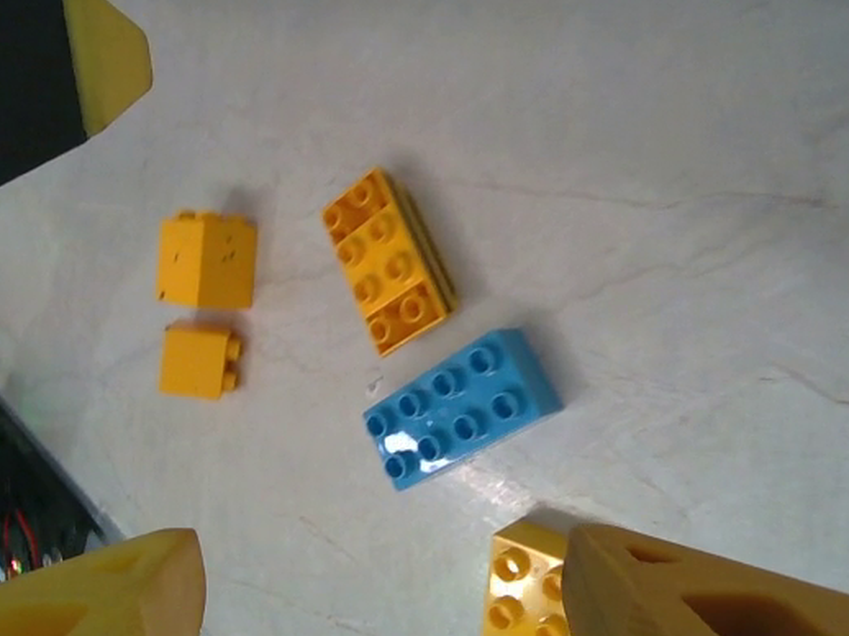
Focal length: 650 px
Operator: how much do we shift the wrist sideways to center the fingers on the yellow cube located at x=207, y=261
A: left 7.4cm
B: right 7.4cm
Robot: A
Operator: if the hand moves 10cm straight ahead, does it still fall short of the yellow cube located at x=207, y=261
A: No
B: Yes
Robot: B
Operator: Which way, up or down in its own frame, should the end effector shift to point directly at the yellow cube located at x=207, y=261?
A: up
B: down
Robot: B
